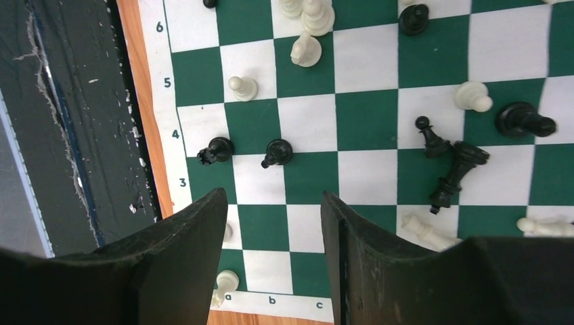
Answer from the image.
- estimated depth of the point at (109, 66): 21.4cm.
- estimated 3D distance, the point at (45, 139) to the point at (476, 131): 31.9cm.
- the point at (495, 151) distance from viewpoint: 16.8cm.
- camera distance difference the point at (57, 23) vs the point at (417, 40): 5.0cm.
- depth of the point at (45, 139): 24.0cm.
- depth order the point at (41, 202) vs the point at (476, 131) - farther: The point at (41, 202).
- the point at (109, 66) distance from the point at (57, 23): 5.1cm.
